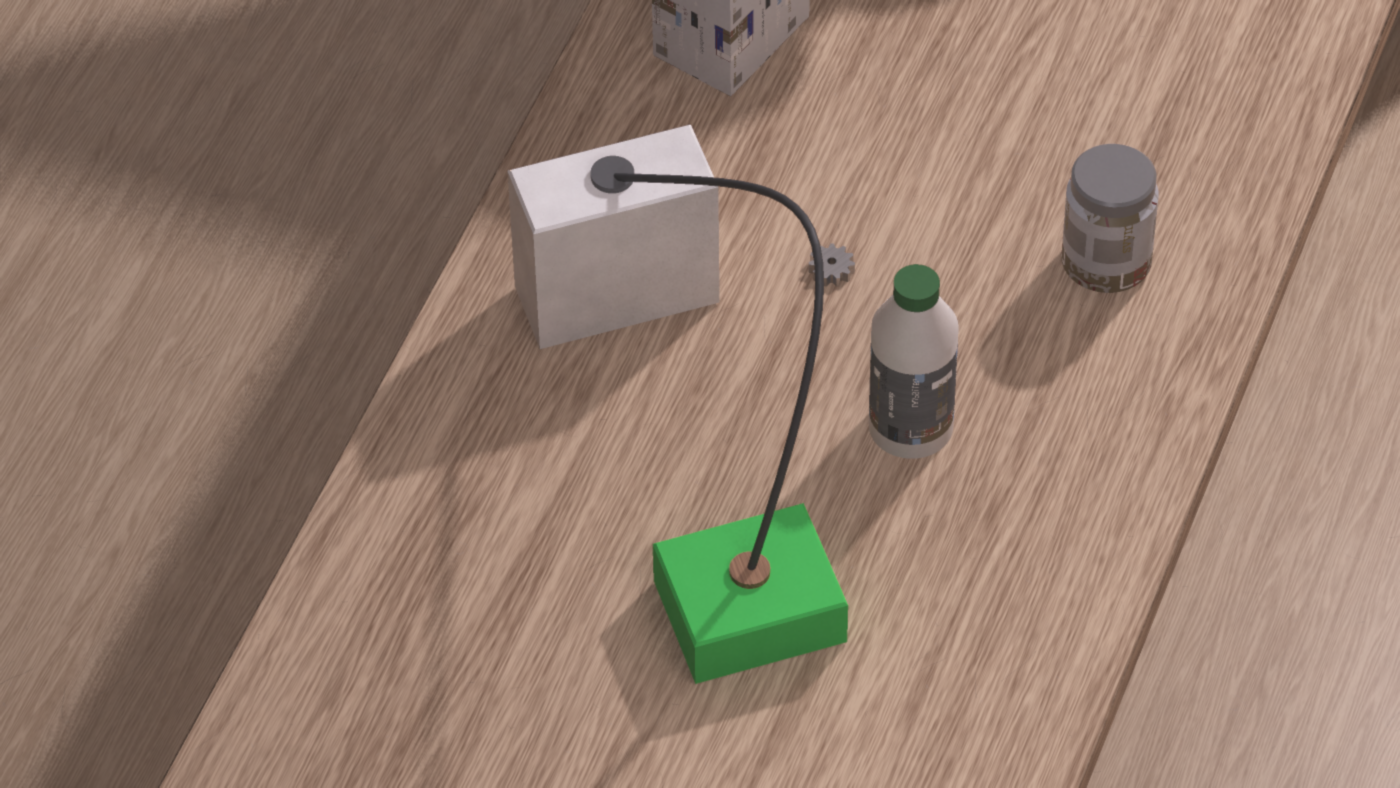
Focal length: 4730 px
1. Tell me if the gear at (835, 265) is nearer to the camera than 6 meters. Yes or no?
Yes
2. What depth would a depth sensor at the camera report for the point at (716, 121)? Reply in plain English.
Along the camera's viewing axis, the point at (716, 121) is 3.35 meters out.
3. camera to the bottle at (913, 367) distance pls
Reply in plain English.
The camera sees the bottle at (913, 367) at a depth of 3.09 meters.
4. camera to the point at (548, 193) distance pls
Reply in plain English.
Looking through the camera, the point at (548, 193) is about 3.15 meters away.
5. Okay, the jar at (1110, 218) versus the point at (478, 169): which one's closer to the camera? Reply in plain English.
Of the jar at (1110, 218) and the point at (478, 169), nearest the camera position is the jar at (1110, 218).
